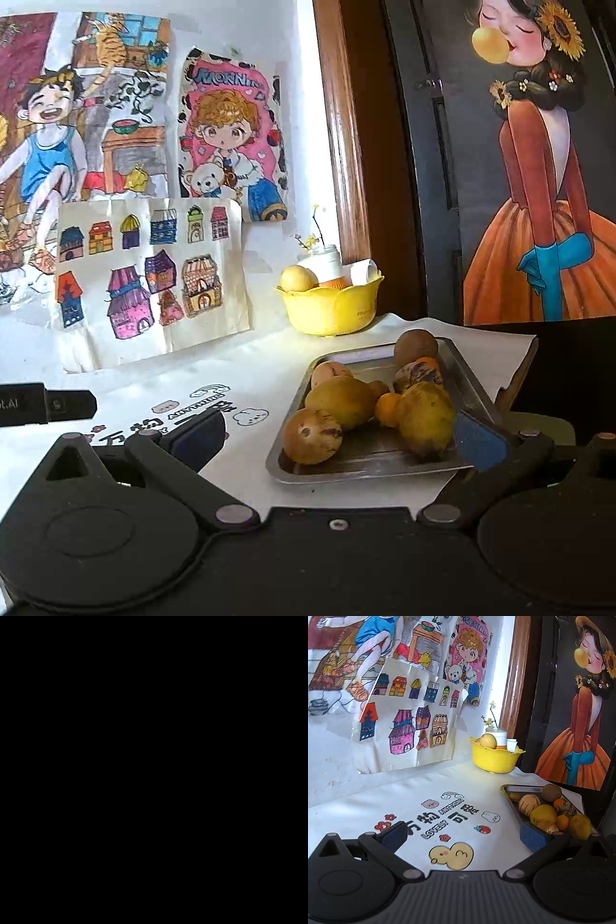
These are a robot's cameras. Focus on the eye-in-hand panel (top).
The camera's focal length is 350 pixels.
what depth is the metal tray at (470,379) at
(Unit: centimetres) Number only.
34
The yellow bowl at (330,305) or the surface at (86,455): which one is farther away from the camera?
yellow bowl at (330,305)
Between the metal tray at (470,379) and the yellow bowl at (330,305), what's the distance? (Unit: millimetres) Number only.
307
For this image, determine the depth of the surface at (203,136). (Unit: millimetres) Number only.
591
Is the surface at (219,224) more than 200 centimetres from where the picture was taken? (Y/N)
N.
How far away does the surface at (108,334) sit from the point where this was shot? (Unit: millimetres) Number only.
491
